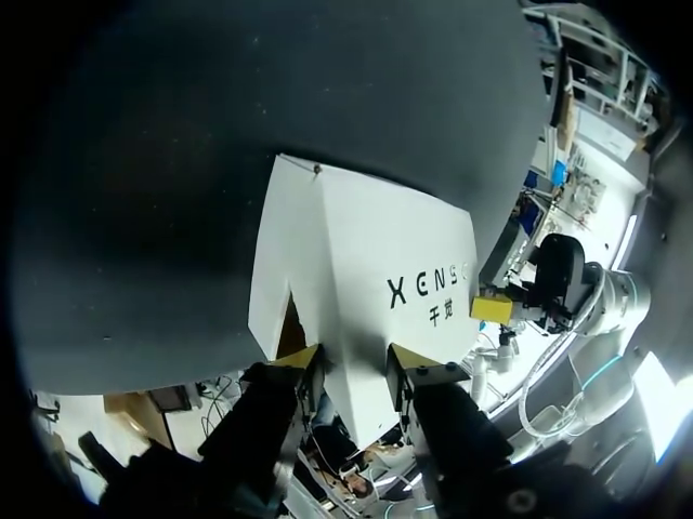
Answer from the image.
1. For this image, is the lid @ (368,250) less than 0.23 meters away from the camera? (yes/no)
yes
2. For this image, is the surface at (465,197) less than 0.19 meters away from the camera? (yes/no)
no
3. For this image, is the surface at (219,229) less than 0.05 meters away from the camera? (yes/no)
no
4. For this image, is the surface at (231,412) less than 0.04 meters away from the camera? (yes/no)
no
5. For this image, is the surface at (204,321) less than 0.07 meters away from the camera? (yes/no)
no
6. For this image, is the surface at (160,283) less than 0.05 meters away from the camera? (yes/no)
no
7. How far is the surface at (317,292) from where the picture was taken?
0.104 meters
